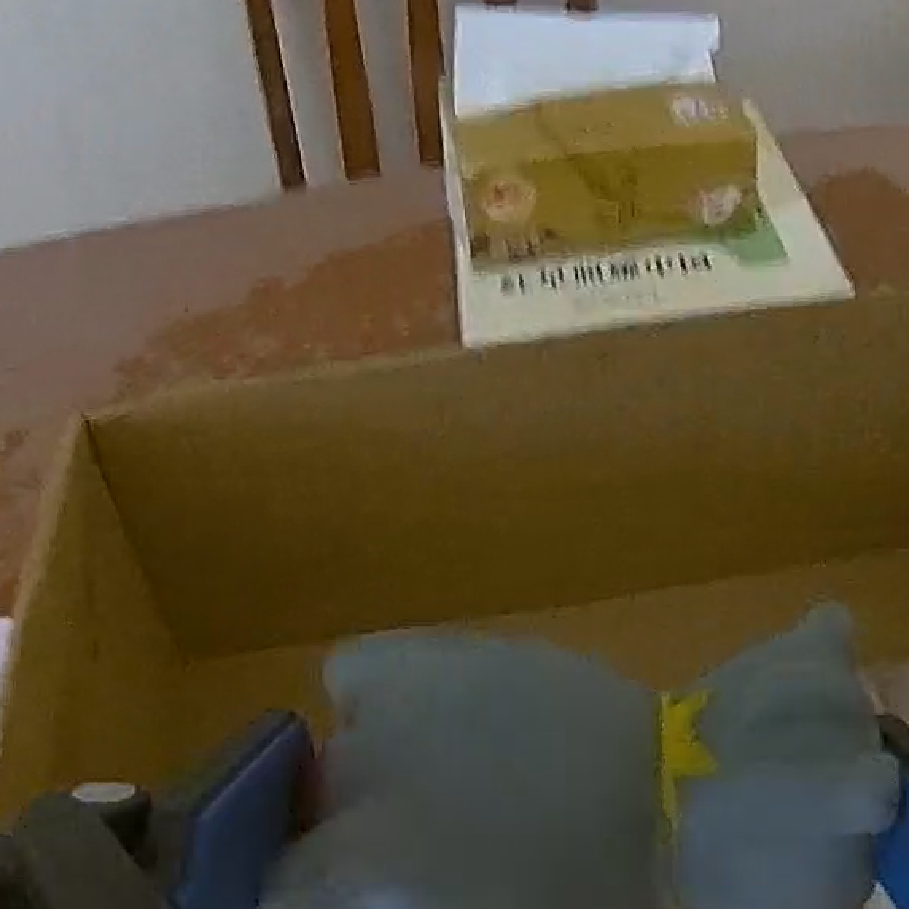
A grasp on the cardboard box @ (604,169) requires a jaw opening of about 0.071 m.
In camera coordinates, the cardboard box @ (604,169) has a depth of 0.497 m.
In this image, the depth of the grey elephant toy @ (524,809) is roughly 0.126 m.
